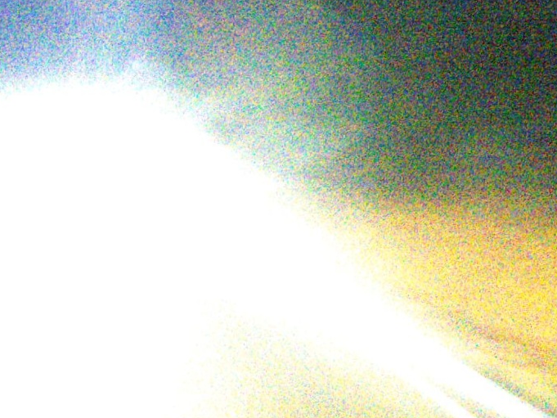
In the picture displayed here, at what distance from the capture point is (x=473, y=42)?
2814 cm

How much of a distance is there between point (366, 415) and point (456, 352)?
2784 mm

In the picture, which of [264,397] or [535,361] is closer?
[264,397]

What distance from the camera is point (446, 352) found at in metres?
11.2

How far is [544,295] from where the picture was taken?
1350cm

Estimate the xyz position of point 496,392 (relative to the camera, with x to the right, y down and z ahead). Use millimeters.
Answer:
(1521, 1223, 9399)

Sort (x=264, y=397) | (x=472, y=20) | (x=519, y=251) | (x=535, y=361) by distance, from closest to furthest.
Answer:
(x=264, y=397), (x=535, y=361), (x=519, y=251), (x=472, y=20)

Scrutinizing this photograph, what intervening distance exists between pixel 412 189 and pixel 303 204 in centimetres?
935

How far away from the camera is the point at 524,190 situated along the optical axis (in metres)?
18.9

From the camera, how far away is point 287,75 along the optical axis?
183 feet

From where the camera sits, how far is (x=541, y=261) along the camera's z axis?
14.8m

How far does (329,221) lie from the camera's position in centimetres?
2962

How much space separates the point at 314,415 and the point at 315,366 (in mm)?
2072

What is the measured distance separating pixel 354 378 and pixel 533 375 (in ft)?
4.46

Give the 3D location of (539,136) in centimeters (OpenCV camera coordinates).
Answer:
(446, -120, 2297)

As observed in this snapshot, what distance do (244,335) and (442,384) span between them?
3051mm

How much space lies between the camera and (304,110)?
175 ft

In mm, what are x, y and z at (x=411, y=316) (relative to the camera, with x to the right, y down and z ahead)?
(1326, 1026, 13330)

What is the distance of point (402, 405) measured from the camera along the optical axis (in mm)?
9050

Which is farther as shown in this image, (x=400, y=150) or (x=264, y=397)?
(x=400, y=150)

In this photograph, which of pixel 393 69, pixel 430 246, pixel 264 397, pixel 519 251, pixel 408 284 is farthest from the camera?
pixel 393 69

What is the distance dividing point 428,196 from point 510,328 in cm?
1086
